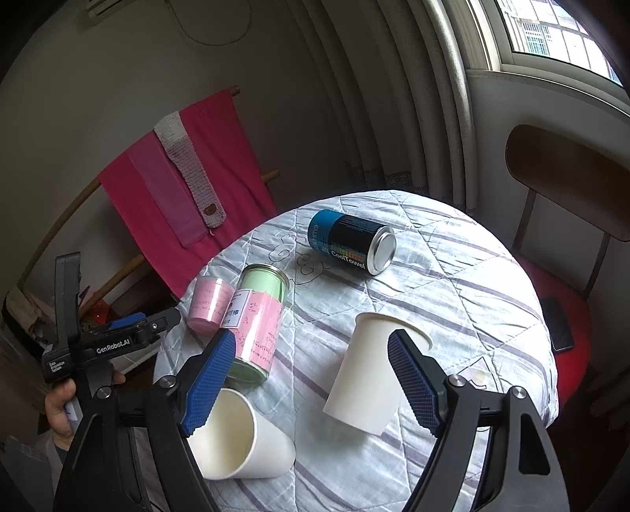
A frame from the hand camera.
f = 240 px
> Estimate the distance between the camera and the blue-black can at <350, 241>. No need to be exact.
Around 0.29 metres
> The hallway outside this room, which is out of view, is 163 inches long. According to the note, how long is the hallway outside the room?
The hallway is 163 inches long.
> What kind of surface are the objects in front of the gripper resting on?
They are resting on a round table covered with a pale, quilted, striped cloth.
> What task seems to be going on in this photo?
Someone seems to be using a hand-held gripper to pick up or rearrange cups and cans.
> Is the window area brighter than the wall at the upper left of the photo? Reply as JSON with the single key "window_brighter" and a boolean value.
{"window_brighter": true}
